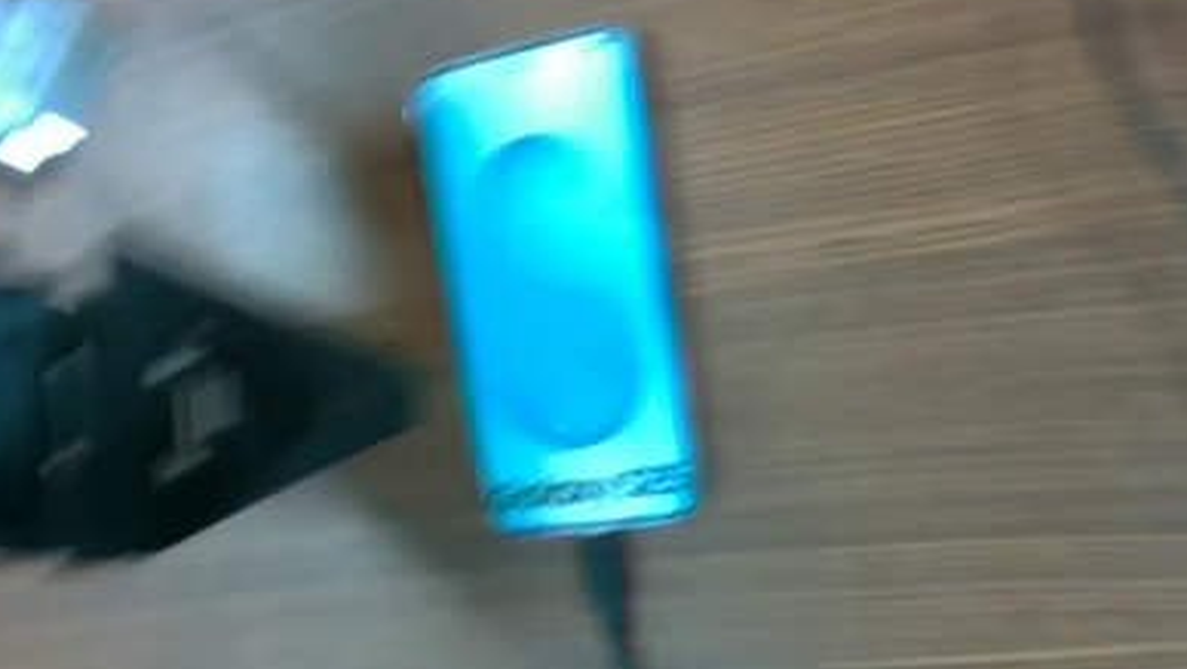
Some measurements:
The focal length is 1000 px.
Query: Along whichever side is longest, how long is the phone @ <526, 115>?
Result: I'd put the phone @ <526, 115> at 0.146 m.
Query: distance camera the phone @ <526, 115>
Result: The depth is 0.296 m.
